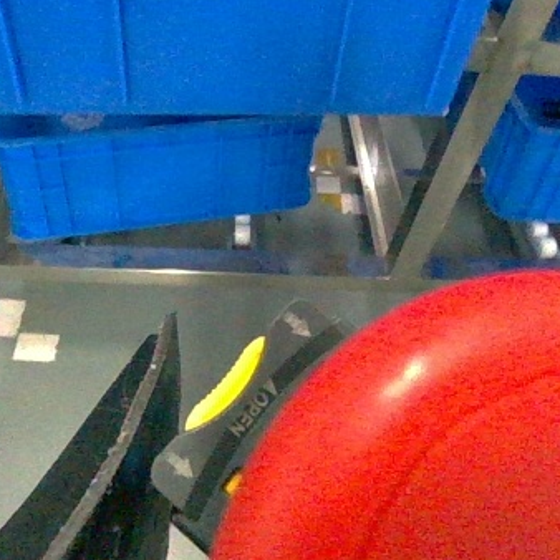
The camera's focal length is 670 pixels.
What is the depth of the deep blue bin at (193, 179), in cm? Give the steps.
Real span: about 39.8 cm
Opposite edges: (3, 176), (309, 181)
Apparent span = sqrt((309 - 3)^2 + (181 - 176)^2) = 306 px
Distance = focal length * real span / apparent span = 670 * 39.8 / 306 = 87.1 cm
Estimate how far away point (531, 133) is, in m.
0.878
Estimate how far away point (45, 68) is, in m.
0.410
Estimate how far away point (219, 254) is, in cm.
91.0
